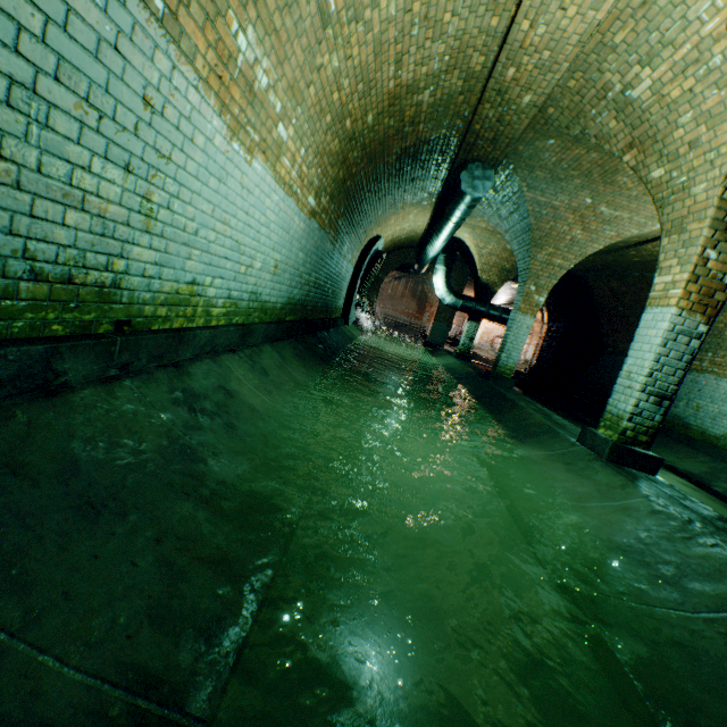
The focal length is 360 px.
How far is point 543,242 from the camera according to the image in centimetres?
832

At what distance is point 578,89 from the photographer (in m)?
4.66

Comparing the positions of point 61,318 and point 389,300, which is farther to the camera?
point 389,300

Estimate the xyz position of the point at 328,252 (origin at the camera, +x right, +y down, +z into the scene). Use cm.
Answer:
(-71, -226, 743)

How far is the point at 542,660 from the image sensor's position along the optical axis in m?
1.73

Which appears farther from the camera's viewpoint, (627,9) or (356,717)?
(627,9)

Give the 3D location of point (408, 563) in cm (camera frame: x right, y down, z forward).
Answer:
(26, 117, 211)

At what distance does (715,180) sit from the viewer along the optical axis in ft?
12.1

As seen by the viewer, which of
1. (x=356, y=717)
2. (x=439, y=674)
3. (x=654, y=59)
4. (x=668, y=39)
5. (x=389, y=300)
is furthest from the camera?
(x=389, y=300)

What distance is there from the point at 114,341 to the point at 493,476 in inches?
137

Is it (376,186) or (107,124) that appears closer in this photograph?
(107,124)

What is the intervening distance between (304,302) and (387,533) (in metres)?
5.20

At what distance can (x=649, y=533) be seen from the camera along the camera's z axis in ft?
9.51

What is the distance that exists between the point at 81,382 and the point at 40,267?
628 millimetres

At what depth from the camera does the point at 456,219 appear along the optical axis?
8.51 metres

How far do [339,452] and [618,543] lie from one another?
232 cm

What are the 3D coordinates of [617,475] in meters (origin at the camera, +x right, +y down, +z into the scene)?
(2.64, 1.16, 3.78)

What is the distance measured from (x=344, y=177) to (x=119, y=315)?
501 centimetres

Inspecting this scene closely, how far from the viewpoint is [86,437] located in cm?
172

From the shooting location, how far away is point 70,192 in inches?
66.7

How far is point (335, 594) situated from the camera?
173 centimetres

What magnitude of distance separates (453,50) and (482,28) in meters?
0.40

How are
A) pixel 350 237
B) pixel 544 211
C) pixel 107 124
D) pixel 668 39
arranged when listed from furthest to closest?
pixel 350 237
pixel 544 211
pixel 668 39
pixel 107 124
